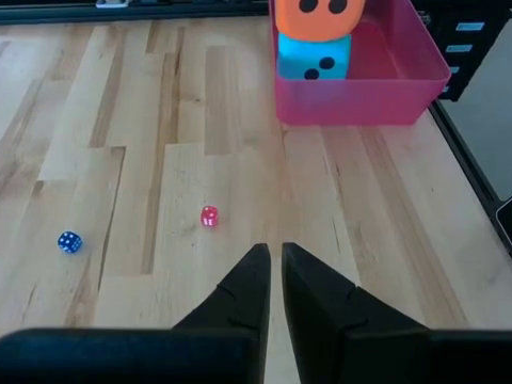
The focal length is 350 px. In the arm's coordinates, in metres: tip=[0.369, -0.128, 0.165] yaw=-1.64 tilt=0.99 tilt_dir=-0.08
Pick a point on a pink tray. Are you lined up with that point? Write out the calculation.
Pink tray: pixel (389, 89)
Spot straight below the gripper: (257, 367)
Offset right in the picture ≈ 0.141 m
Offset up in the picture ≈ 0.253 m
Picture right, in the arm's axes = (cos(yaw), sin(yaw)) = (cos(-1.64), sin(-1.64)) = (-0.069, -0.998)
Picture up, in the arm's axes = (-sin(yaw), cos(yaw)) = (0.998, -0.069)
Move = offset right × picture right + offset up × picture up = 0.141 × (-0.069, -0.998) + 0.253 × (0.998, -0.069) = (0.243, -0.158) m
New position = tip + move = (0.369, -0.128) + (0.243, -0.158) = (0.612, -0.286) m
Distance to move = √(0.243² + (-0.158)²) = 0.290 m
Lined up (within 0.02 m)? 0.290 ≥ 0.02, so no
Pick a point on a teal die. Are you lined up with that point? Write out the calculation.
Teal die: pixel (312, 60)
Spot straight below the gripper: (257, 367)
Offset right in the picture ≈ 0.064 m
Offset up in the picture ≈ 0.296 m
Picture right, in the arm's axes = (cos(yaw), sin(yaw)) = (cos(-1.64), sin(-1.64)) = (-0.069, -0.998)
Picture up, in the arm's axes = (-sin(yaw), cos(yaw)) = (0.998, -0.069)
Move = offset right × picture right + offset up × picture up = 0.064 × (-0.069, -0.998) + 0.296 × (0.998, -0.069) = (0.291, -0.084) m
New position = tip + move = (0.369, -0.128) + (0.291, -0.084) = (0.660, -0.212) m
Distance to move = √(0.291² + (-0.084)²) = 0.303 m
Lined up (within 0.02 m)? 0.303 ≥ 0.02, so no
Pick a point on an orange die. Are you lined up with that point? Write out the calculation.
Orange die: pixel (312, 20)
Spot straight below the gripper: (257, 367)
Offset right in the picture ≈ 0.055 m
Offset up in the picture ≈ 0.287 m
Picture right, in the arm's axes = (cos(yaw), sin(yaw)) = (cos(-1.64), sin(-1.64)) = (-0.069, -0.998)
Picture up, in the arm's axes = (-sin(yaw), cos(yaw)) = (0.998, -0.069)
Move = offset right × picture right + offset up × picture up = 0.055 × (-0.069, -0.998) + 0.287 × (0.998, -0.069) = (0.283, -0.075) m
New position = tip + move = (0.369, -0.128) + (0.283, -0.075) = (0.652, -0.203) m
Distance to move = √(0.283² + (-0.075)²) = 0.293 m
Lined up (within 0.02 m)? 0.293 ≥ 0.02, so no
